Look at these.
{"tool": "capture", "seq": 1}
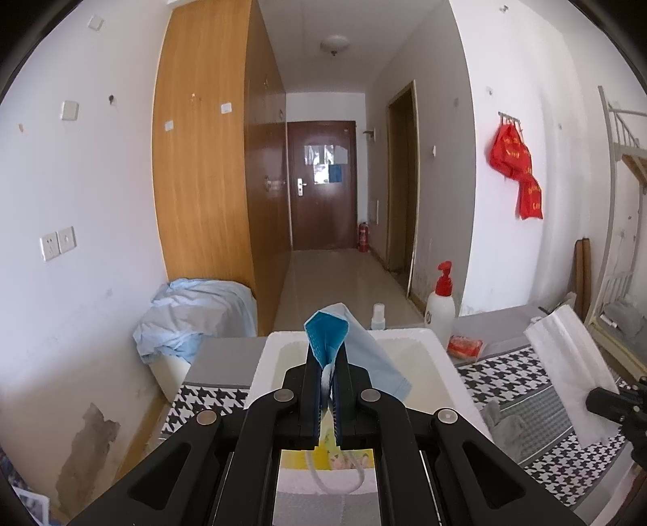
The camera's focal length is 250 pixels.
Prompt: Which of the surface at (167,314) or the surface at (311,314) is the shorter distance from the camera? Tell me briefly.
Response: The surface at (167,314) is closer.

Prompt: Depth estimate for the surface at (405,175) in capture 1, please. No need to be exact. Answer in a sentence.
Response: The camera is 8 ft from the surface at (405,175) in capture 1.

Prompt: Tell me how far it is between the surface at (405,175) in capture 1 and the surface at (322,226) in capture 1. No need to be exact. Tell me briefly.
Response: About 5 ft.

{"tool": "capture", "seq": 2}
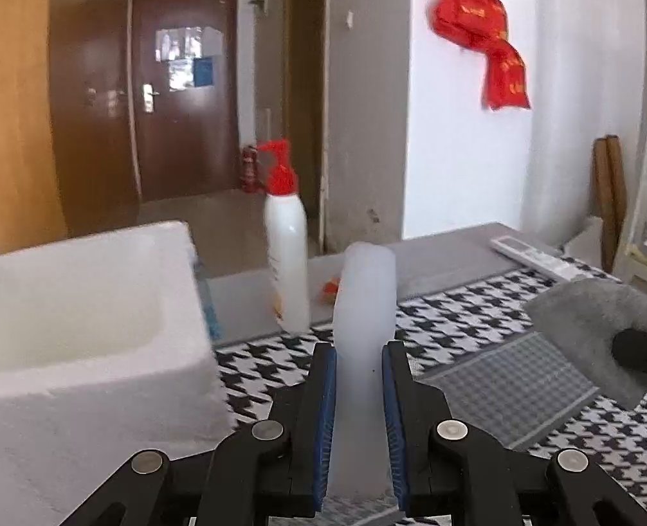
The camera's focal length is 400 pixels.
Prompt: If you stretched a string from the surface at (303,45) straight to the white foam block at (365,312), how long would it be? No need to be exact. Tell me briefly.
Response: The distance is about 9 ft.

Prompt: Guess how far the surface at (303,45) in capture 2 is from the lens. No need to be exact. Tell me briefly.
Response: Its depth is about 8 ft.

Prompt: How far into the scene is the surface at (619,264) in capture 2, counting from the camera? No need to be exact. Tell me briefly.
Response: About 4 ft.

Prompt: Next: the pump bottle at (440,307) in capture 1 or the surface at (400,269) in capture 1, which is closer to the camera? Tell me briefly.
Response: Looks like the pump bottle at (440,307) in capture 1.

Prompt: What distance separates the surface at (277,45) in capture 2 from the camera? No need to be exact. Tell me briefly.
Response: It's about 9 ft away.

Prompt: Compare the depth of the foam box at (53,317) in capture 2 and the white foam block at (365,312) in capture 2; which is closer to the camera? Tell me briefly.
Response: The white foam block is in front.

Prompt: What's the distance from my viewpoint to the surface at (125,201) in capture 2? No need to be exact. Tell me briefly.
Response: About 9 ft.

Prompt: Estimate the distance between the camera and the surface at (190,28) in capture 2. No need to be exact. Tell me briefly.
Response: Roughly 10 ft.

